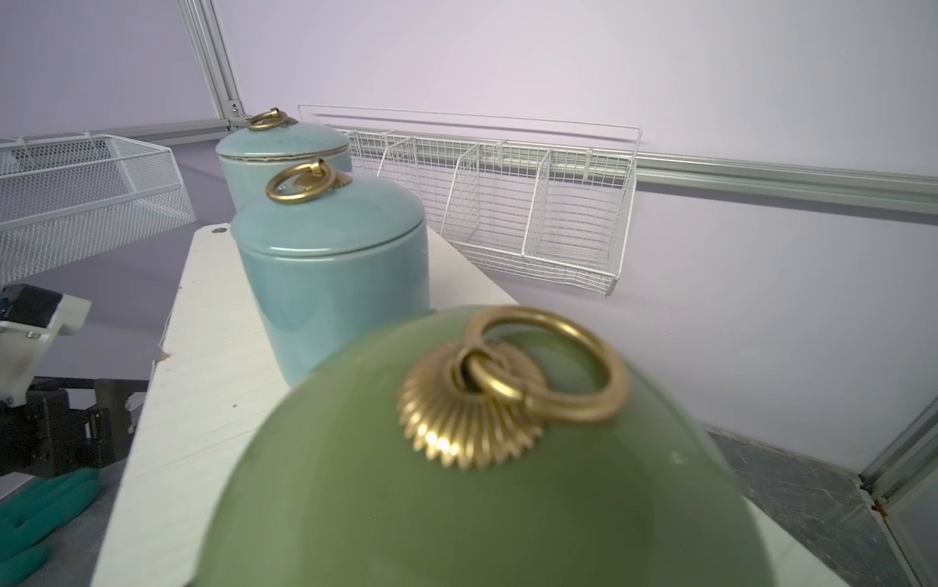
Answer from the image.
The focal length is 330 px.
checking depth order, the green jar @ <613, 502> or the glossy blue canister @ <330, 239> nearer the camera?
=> green jar
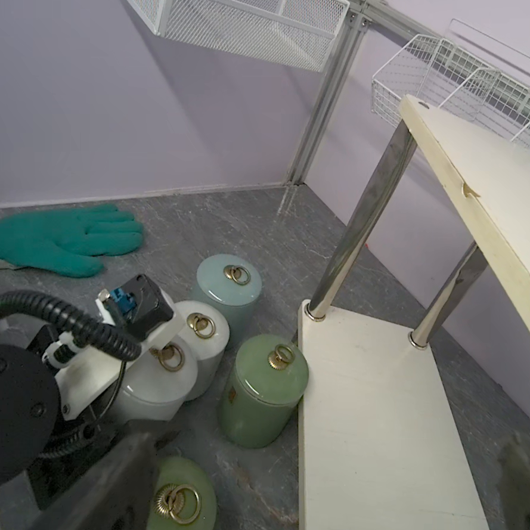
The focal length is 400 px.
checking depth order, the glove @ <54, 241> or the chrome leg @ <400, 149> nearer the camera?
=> chrome leg
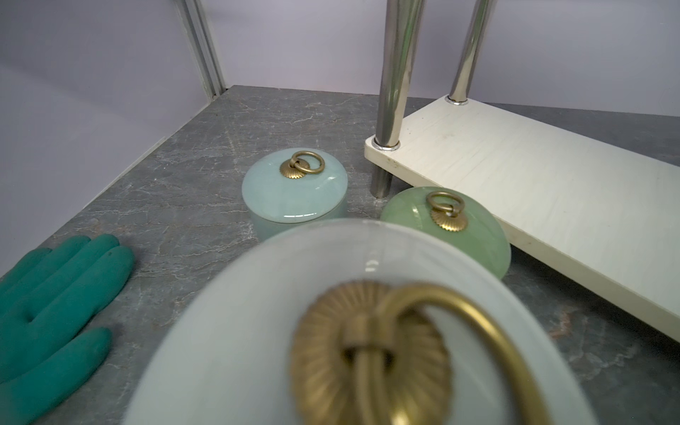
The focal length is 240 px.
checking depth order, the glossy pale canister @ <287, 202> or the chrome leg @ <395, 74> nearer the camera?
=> glossy pale canister
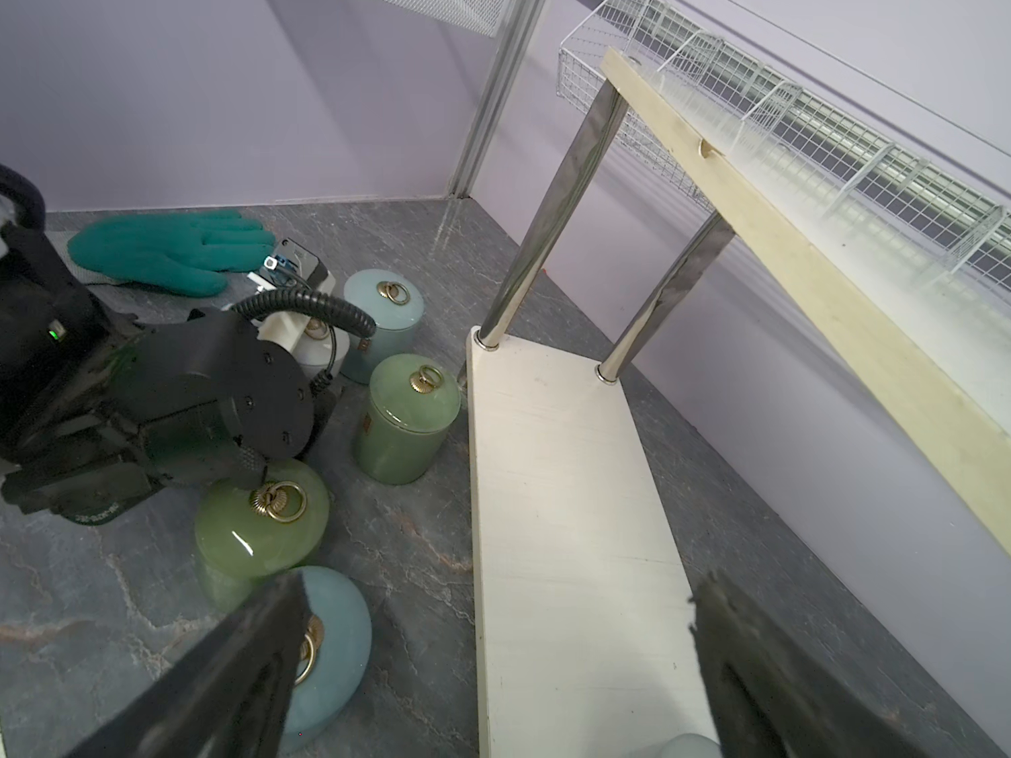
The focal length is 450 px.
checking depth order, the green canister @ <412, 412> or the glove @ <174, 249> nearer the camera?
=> green canister
